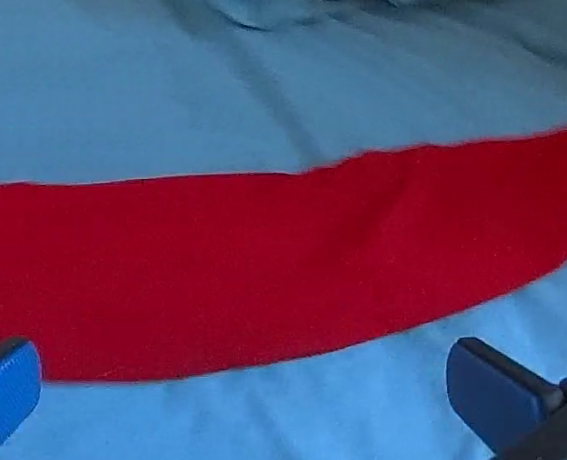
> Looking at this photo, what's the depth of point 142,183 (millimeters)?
378mm
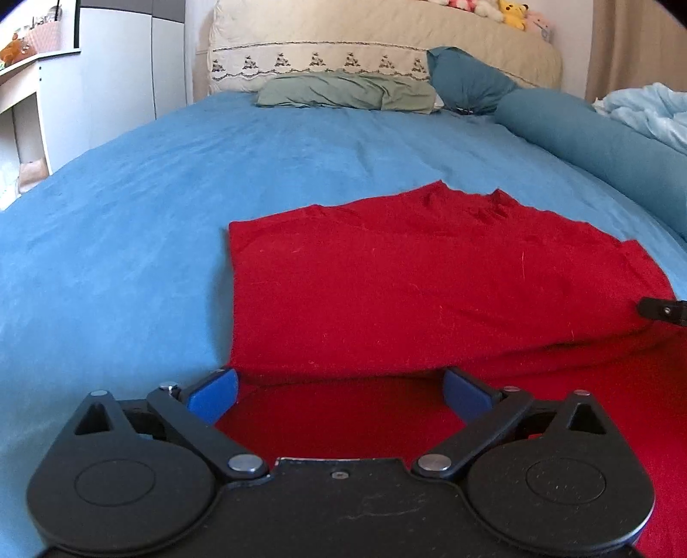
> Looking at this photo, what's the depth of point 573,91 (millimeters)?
1019mm
